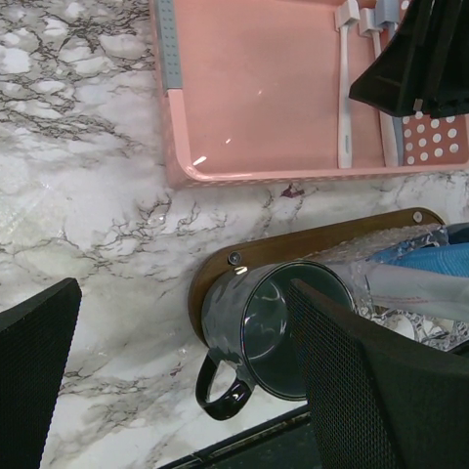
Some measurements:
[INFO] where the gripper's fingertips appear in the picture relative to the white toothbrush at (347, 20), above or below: Below.
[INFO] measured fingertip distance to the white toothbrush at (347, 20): 0.384 m.
